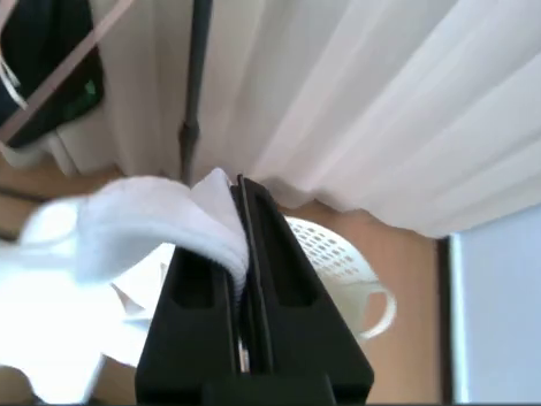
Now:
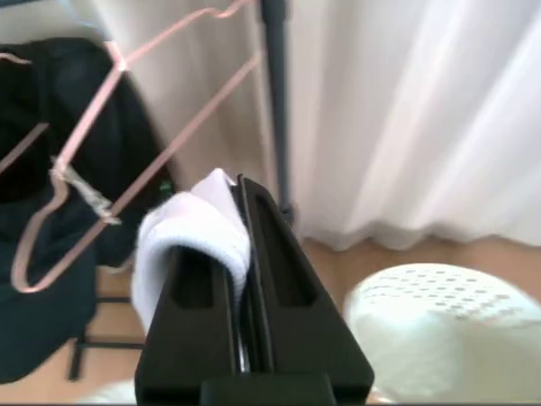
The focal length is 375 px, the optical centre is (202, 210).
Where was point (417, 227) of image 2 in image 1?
[306, 189]
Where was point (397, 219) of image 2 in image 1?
[292, 179]
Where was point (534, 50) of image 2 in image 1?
[429, 53]
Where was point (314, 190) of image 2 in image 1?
[228, 131]
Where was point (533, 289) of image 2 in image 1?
[376, 261]
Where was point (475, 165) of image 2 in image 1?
[364, 145]
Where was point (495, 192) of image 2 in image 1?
[372, 174]
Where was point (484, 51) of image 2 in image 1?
[393, 40]
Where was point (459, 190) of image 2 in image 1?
[346, 165]
